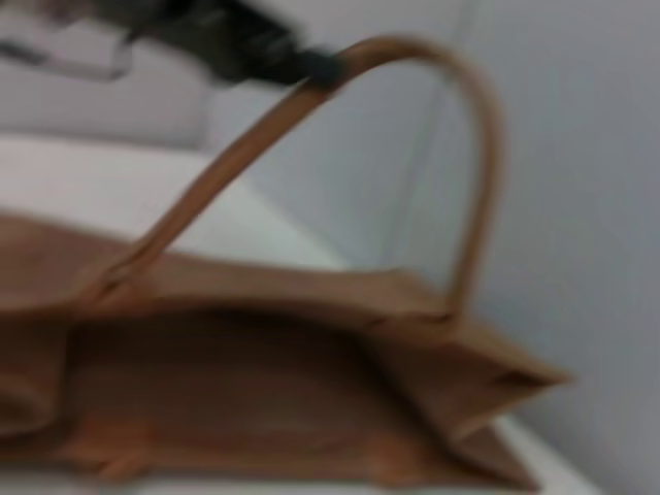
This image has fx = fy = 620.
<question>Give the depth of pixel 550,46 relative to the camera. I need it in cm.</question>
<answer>about 41.4cm</answer>
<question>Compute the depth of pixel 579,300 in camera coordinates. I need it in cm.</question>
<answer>about 40.0cm</answer>
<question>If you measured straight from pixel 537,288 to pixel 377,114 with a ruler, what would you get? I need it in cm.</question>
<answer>about 21.1cm</answer>
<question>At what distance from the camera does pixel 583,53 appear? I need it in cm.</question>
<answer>about 39.6cm</answer>
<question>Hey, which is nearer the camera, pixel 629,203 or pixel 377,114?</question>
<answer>pixel 629,203</answer>
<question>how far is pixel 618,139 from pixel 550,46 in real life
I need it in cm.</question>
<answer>about 8.1cm</answer>
